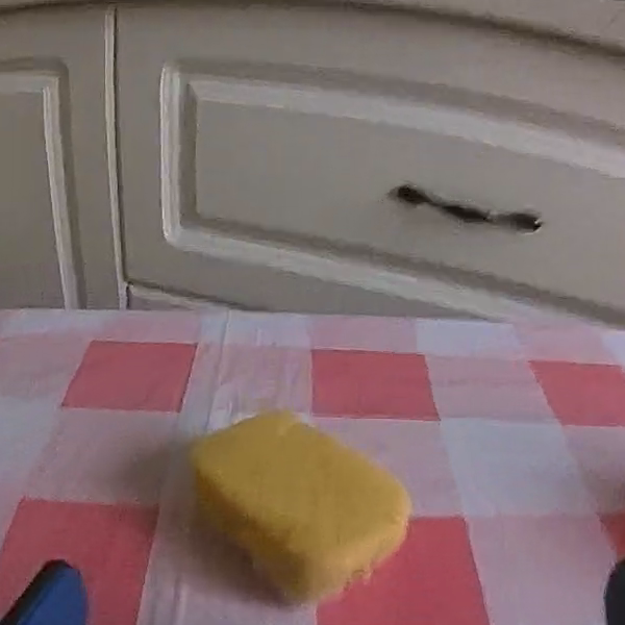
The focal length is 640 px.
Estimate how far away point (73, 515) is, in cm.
22.2
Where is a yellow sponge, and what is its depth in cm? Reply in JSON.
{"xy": [318, 513], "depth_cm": 19.6}
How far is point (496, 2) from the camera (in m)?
0.420
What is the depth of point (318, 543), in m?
0.187
